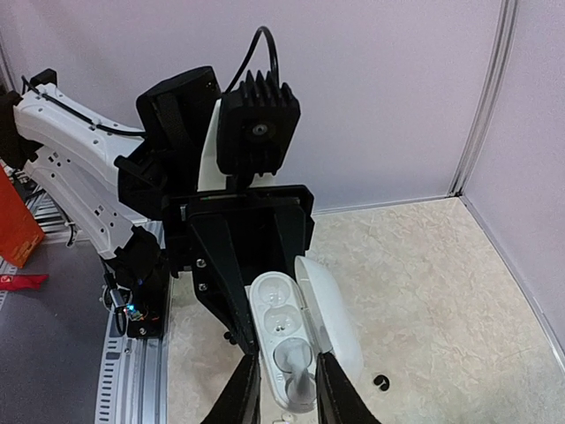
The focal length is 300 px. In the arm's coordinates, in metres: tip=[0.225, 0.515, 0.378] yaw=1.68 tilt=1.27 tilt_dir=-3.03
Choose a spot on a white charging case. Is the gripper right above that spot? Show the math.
White charging case: pixel (306, 311)
Where the gripper would land: (288, 381)
Gap right in the image ≈ 0.009 m
Gap up in the image ≈ 0.031 m
Image right, in the arm's axes = (cos(yaw), sin(yaw)) = (cos(1.68), sin(1.68)) = (-0.109, 0.994)
Image up, in the arm's axes = (-sin(yaw), cos(yaw)) = (-0.994, -0.109)
Move = gap right · image right + gap up · image up = 0.009 · (-0.109, 0.994) + 0.031 · (-0.994, -0.109) = (-0.032, 0.006) m
Target = tip + move = (0.225, 0.515) + (-0.032, 0.006) = (0.193, 0.521) m
Length of the move = √((-0.032)² + 0.006²) = 0.033 m
Lined up (within 0.02 m)? 0.033 ≥ 0.02, so no
